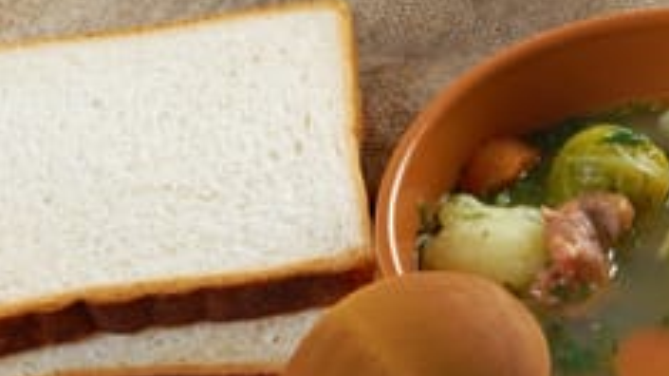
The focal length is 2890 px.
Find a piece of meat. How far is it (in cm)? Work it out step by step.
Location: (582, 246)
Edge pixels: (545, 303), (610, 192)
Size in pixels = √((610 − 545)² + (303 − 192)²) = 129 px
True size ≈ 3.2 cm
Distance = focal length × true size / size in pixels = 2890 × 3.2 / 129 = 71.7 cm
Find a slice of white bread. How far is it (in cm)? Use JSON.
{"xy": [143, 175], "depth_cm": 75.9}
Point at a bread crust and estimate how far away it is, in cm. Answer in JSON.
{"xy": [152, 311], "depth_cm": 72.8}
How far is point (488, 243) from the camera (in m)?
0.73
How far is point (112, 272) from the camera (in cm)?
72.6
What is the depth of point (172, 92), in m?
0.79
